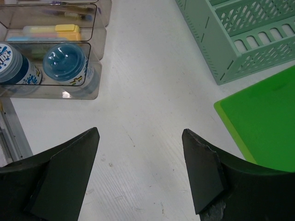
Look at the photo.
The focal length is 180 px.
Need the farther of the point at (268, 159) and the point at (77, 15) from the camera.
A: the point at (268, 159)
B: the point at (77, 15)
B
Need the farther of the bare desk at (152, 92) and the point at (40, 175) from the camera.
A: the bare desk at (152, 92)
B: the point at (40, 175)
A
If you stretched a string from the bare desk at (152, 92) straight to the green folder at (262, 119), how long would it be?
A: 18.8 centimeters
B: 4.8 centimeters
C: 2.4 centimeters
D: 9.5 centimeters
A
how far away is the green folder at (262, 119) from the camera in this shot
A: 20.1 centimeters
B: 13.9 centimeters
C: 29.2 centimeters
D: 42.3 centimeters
C
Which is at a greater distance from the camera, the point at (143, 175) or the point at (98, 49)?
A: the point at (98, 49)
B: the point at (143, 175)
A
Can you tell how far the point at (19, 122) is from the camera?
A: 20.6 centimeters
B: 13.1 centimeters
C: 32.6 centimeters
C
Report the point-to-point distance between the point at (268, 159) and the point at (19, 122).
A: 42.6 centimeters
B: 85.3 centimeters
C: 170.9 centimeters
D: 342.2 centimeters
A
